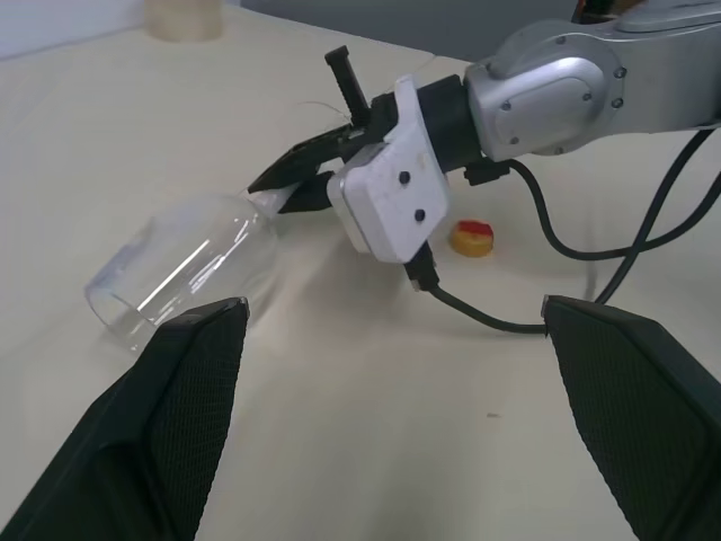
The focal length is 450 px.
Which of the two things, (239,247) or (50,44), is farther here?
(50,44)

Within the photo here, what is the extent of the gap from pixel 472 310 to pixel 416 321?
0.03 meters

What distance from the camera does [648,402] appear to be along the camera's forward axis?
0.07 metres

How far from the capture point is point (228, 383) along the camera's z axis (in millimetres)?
89

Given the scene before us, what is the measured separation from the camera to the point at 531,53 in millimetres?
203

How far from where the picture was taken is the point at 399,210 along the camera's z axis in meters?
0.18

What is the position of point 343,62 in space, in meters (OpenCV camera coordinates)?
(-0.010, -0.108, 0.227)

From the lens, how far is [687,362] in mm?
67

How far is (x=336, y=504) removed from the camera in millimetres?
182

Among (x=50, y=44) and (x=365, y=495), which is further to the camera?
(x=50, y=44)

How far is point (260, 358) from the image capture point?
0.23 m

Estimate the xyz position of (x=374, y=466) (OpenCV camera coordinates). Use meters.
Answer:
(0.006, 0.086, 0.195)

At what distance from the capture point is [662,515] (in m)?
0.07

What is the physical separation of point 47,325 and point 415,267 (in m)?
0.20

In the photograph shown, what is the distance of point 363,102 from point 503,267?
0.14m

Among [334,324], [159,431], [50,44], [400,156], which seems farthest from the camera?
[50,44]

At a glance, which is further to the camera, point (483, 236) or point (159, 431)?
point (483, 236)

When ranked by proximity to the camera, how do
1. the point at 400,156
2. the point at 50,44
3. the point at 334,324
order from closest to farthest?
the point at 400,156 < the point at 334,324 < the point at 50,44

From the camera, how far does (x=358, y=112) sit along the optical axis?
237mm

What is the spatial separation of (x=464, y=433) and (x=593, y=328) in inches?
5.63

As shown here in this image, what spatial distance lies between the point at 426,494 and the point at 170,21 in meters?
0.65

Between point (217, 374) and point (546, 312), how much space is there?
73 millimetres

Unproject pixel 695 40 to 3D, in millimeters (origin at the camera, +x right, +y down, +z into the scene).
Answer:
(143, -100, 188)
